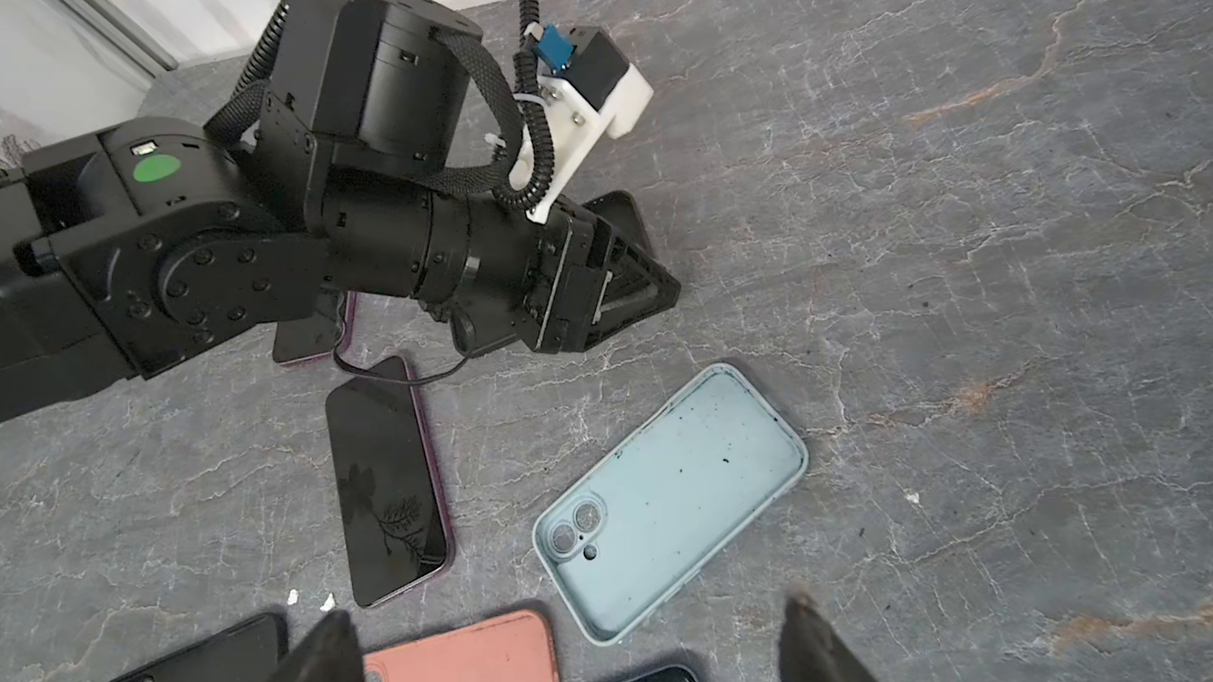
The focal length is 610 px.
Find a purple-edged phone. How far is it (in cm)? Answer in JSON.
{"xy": [400, 551], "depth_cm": 37.9}
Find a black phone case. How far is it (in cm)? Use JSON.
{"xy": [210, 677], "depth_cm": 39.5}
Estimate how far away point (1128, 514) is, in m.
0.268
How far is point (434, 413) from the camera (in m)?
0.418
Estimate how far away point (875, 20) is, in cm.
42.0
